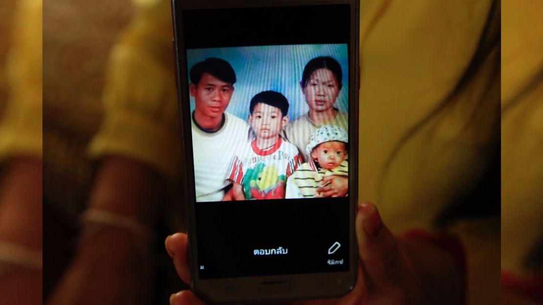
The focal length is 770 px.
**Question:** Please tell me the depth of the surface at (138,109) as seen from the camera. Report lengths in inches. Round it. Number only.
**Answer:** 24

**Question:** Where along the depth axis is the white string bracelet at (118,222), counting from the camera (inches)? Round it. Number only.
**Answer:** 24

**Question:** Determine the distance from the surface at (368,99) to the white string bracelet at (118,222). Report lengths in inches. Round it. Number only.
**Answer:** 9

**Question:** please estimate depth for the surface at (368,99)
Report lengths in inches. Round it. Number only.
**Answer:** 25

